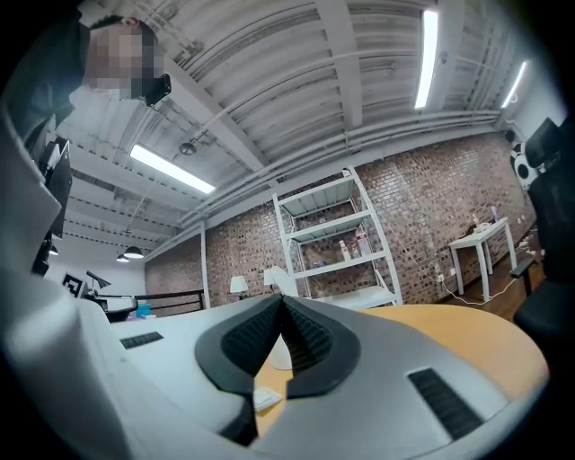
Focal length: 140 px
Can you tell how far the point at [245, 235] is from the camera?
2408 millimetres
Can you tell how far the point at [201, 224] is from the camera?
2786 millimetres
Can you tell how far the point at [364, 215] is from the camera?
1182 millimetres
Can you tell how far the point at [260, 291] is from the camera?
2054 millimetres
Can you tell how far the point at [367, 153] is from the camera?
1852 millimetres
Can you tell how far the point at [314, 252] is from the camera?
1867 millimetres
